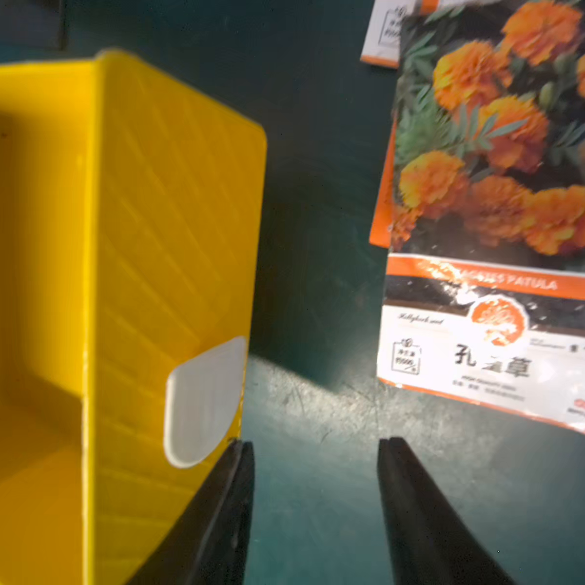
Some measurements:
### Do you know how far the fingertips are from the orange-backed bag at [557, 102] in cm?
I'd put it at 16.2 cm.

